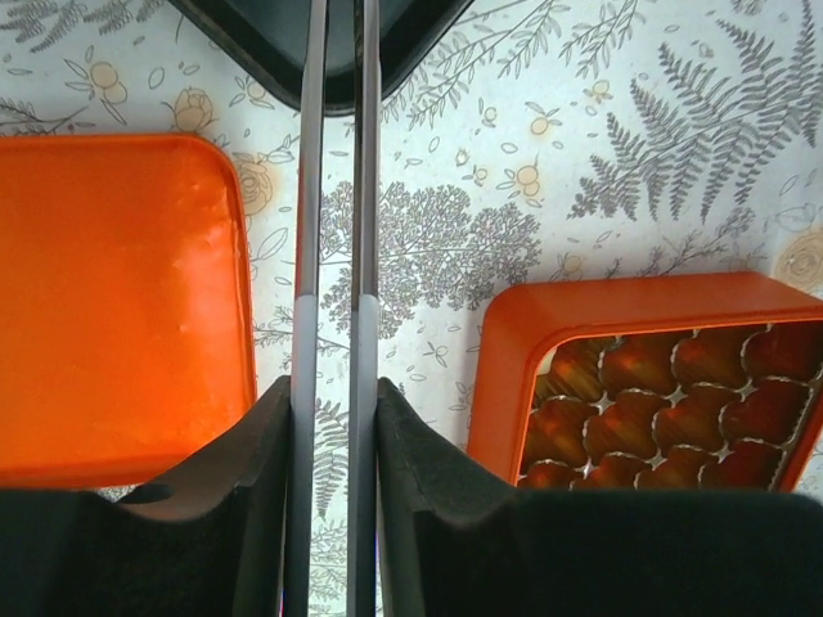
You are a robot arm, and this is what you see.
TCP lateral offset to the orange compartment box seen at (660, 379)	Right: 17.3cm
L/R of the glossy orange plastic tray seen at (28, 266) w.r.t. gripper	Left
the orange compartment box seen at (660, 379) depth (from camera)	29.6cm
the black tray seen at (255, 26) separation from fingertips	16.7cm
